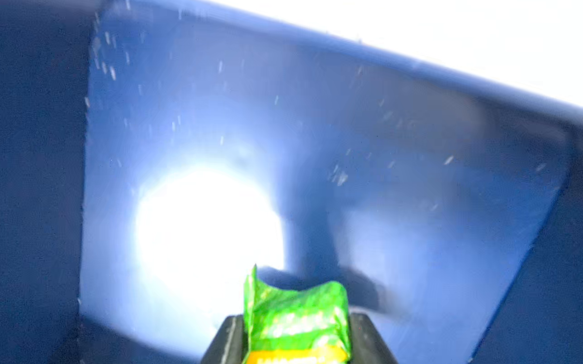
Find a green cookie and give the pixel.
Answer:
[295, 356]

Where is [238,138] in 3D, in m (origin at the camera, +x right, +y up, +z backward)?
(-0.021, 0.016, -0.119)

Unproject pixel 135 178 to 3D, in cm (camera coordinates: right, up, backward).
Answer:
(-6.6, 0.2, -12.9)

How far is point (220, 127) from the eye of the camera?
4.64 inches

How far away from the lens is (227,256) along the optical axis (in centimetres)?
13.9

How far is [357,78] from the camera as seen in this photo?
0.356ft

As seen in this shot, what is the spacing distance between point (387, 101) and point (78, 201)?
0.135m

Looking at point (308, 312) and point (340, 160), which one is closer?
point (308, 312)

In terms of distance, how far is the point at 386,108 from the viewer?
111 millimetres

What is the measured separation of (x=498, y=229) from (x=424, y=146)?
4.6 centimetres

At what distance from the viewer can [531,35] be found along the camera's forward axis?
10.3cm

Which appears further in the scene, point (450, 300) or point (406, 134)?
point (450, 300)

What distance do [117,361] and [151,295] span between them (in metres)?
0.046

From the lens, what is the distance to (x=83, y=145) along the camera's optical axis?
12.5cm

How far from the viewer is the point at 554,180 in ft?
0.382

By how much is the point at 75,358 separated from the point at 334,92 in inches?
7.17

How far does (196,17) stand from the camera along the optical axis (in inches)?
4.15

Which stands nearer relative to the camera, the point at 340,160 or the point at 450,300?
the point at 340,160
